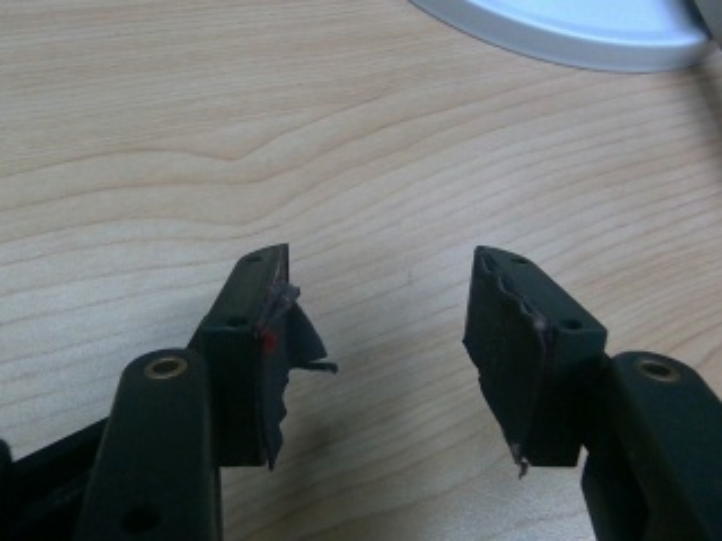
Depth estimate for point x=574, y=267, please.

approx. 15.3 cm

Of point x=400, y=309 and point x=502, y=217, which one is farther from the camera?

point x=502, y=217

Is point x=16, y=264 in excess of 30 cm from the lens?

no

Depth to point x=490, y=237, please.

approx. 15.4 cm

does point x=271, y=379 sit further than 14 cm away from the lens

no

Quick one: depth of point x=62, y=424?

approx. 11.0 cm

